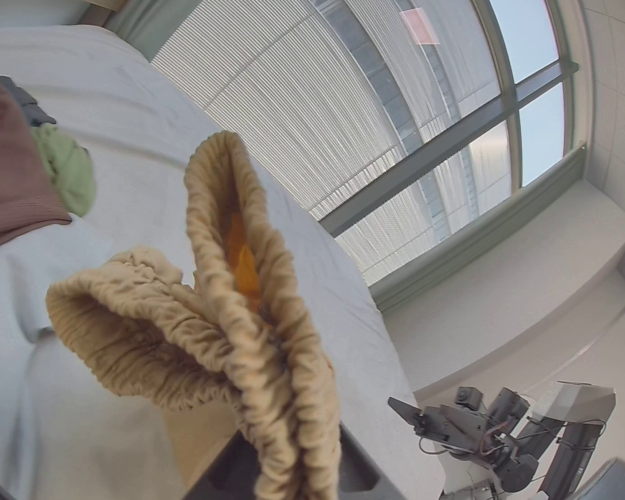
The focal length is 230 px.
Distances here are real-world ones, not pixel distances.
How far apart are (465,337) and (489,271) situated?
62.2cm

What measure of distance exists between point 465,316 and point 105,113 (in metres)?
2.34

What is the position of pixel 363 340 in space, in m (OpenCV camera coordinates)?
(0.181, 0.310, 0.769)

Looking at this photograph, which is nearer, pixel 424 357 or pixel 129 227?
pixel 129 227

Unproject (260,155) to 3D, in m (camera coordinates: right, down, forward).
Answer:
(-0.258, -0.494, 1.168)

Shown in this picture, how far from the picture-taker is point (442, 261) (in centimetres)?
180.8

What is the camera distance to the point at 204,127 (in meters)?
0.71

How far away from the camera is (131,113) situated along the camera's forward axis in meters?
0.38

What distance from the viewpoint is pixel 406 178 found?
1.40 metres

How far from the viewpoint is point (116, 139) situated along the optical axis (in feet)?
0.97

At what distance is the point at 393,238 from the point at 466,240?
62.2 cm

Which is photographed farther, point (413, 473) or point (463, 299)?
point (463, 299)

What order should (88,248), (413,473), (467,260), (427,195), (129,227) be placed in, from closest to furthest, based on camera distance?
(88,248)
(129,227)
(413,473)
(427,195)
(467,260)

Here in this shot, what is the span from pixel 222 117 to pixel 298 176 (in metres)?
0.50

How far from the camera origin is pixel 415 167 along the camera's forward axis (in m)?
1.38

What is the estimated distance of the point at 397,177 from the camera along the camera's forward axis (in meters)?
1.42

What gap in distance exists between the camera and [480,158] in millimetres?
1475

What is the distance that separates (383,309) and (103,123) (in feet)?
6.99

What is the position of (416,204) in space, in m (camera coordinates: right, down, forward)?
(0.725, -0.328, 1.584)

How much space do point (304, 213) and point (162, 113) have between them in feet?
2.55

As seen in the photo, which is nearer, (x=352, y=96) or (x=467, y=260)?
(x=352, y=96)

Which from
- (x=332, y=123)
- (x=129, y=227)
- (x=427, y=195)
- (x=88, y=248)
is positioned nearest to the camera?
(x=88, y=248)

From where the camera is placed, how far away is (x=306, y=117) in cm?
112.2
